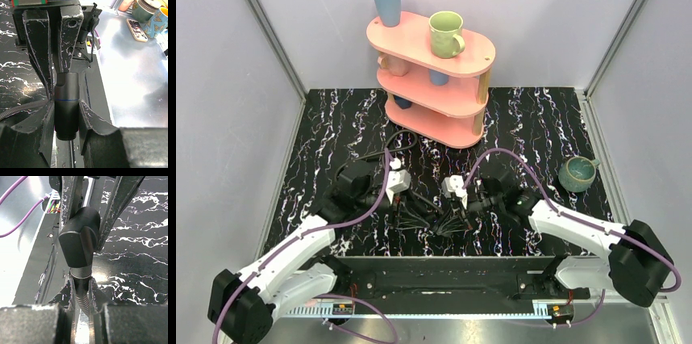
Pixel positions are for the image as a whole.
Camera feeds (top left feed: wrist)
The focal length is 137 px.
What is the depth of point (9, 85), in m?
0.354
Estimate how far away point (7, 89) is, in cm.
34.9
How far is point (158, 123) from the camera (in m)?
0.433
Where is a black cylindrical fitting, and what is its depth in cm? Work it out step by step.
Position in the image: (67, 94)
Endpoints: (66, 72), (66, 140)
Span in the image = 140 - 72 = 68 px
Real span ≈ 6.4 cm
Distance from the camera = focal length * real span / span in the image = 137 * 6.4 / 68 = 12.9 cm
